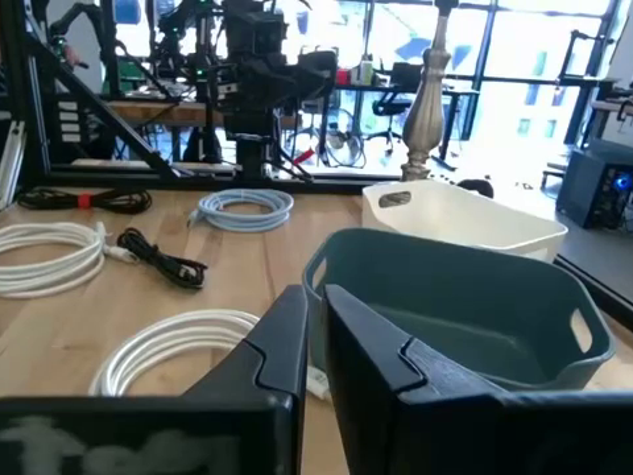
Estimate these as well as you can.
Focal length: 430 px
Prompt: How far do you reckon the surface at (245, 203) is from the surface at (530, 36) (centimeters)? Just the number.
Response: 442.3

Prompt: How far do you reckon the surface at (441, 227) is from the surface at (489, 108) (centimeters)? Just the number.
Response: 436.3

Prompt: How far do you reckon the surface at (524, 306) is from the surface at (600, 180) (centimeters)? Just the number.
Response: 326.6

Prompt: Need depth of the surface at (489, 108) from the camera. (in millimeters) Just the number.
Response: 4420

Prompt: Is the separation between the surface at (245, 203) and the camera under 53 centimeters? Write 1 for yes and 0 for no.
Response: 0

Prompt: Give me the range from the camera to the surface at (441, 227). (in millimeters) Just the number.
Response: 553

